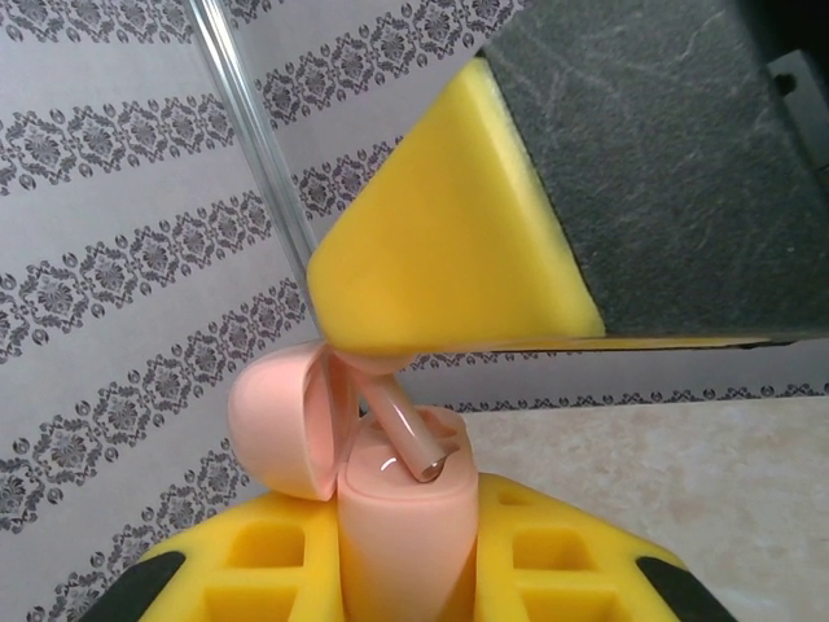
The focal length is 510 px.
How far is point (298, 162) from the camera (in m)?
0.724
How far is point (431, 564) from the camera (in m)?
0.065
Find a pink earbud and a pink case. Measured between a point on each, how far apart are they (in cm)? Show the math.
Pink earbud: pixel (419, 447), depth ≈ 7.1 cm
Pink case: pixel (402, 517), depth ≈ 6.4 cm
Difference across the image ≈ 0.7 cm
Depth difference = 7.1 - 6.4 = 0.7 cm
Distance = sqrt(difference across the image^2 + depth difference^2) = sqrt(0.7^2 + 0.7^2) = 1.0 cm
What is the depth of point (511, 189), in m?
0.057
